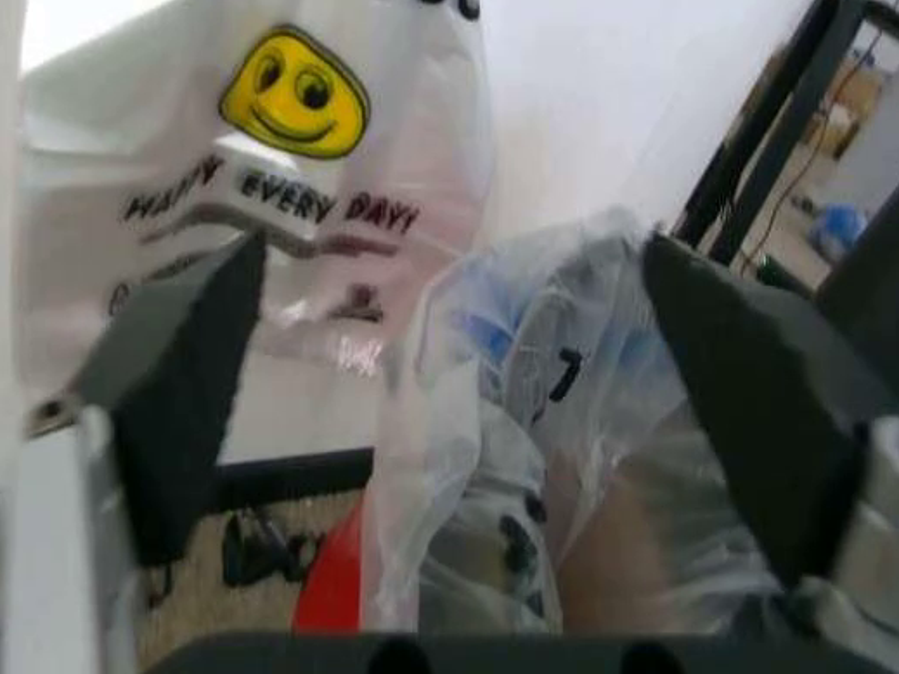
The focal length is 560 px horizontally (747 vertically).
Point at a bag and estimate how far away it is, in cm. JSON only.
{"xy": [300, 101], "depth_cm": 37.0}
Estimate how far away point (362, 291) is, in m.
0.448
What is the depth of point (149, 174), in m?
0.326
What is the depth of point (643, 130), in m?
0.556
